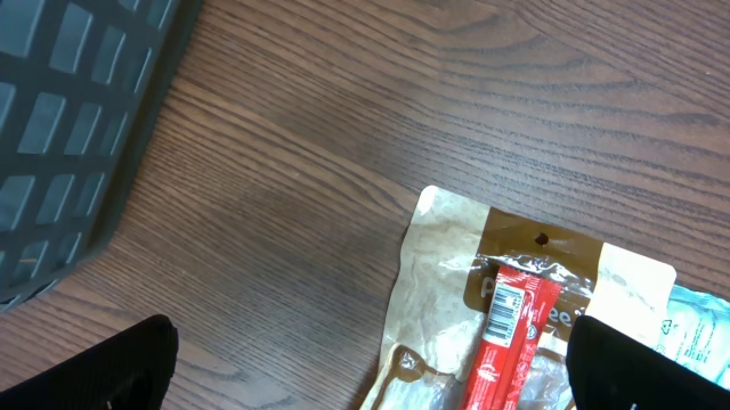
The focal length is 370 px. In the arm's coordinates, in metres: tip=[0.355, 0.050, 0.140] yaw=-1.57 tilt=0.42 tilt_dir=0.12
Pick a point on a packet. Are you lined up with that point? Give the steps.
Packet: pixel (468, 238)
Going straight down, the gripper lands at: (376, 249)
Error right in the image ≈ 0.058 m
Error up in the image ≈ 0.009 m
Image right, in the arm's axes = (cos(yaw), sin(yaw)) = (cos(-1.57), sin(-1.57)) = (0.001, -1.000)
Image up, in the arm's axes = (-sin(yaw), cos(yaw)) = (1.000, 0.001)
Move = error right × image right + error up × image up = 0.058 × (0.001, -1.000) + 0.009 × (1.000, 0.001) = (0.009, -0.058) m
Goal = tip + move = (0.355, 0.050) + (0.009, -0.058) = (0.364, -0.008) m
Length of the move = √(0.009² + (-0.058)²) = 0.059 m
Lined up (within 0.02 m)? 0.059 ≥ 0.02, so no
